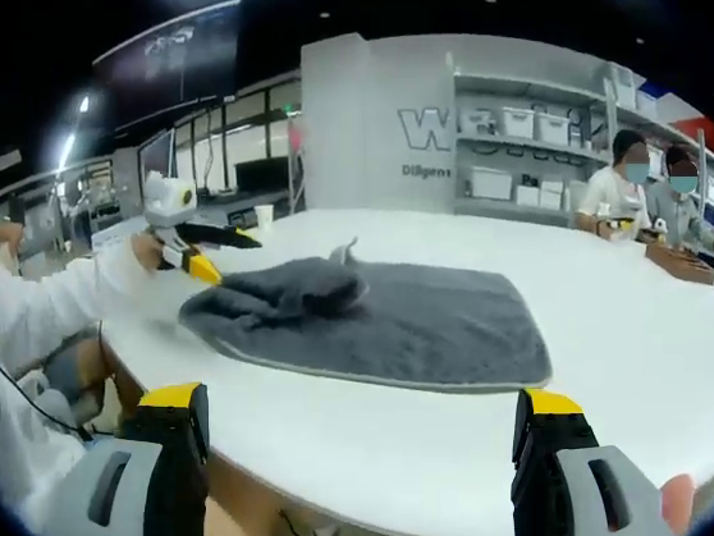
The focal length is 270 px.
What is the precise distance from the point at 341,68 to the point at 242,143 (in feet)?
6.970

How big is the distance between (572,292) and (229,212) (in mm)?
2516

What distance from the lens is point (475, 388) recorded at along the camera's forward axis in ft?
0.787

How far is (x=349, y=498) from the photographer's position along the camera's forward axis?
0.471 ft

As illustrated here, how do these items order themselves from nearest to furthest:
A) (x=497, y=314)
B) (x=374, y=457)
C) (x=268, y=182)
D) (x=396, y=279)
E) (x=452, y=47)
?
1. (x=374, y=457)
2. (x=497, y=314)
3. (x=396, y=279)
4. (x=452, y=47)
5. (x=268, y=182)

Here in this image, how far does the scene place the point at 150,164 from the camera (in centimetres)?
66.2

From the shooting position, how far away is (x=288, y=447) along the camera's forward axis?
0.188 m

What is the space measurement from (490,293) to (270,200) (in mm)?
2670

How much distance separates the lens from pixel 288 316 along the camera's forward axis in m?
0.362

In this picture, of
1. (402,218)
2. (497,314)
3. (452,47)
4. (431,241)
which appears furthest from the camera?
(452,47)

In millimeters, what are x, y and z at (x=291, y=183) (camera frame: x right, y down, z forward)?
(-742, -956, 2892)

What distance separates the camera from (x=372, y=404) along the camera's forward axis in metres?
0.236

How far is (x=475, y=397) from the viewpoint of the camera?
0.757 feet

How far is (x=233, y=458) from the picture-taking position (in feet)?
0.554

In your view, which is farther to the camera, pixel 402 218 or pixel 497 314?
pixel 402 218

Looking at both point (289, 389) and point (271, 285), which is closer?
point (289, 389)

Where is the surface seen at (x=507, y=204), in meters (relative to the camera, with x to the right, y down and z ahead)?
(1.323, -0.562, 2.072)

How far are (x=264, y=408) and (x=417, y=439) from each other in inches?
5.80

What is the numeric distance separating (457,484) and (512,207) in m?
2.417

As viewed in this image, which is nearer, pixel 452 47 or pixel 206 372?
pixel 206 372

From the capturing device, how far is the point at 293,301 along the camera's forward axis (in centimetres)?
34.9

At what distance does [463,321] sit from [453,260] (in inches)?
10.78

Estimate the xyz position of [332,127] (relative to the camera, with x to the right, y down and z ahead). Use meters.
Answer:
(-0.272, -1.561, 2.702)
